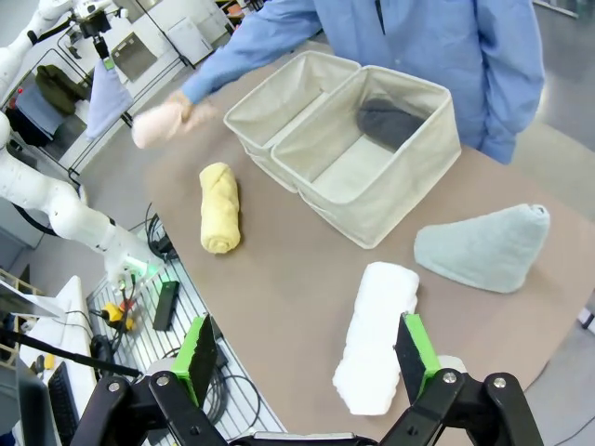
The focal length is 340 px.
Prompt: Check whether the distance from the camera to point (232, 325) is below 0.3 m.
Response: No

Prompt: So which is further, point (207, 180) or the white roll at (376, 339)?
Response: Point (207, 180)

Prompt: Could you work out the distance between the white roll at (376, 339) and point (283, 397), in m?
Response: 0.204 m

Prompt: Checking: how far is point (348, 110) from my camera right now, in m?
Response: 0.656 m

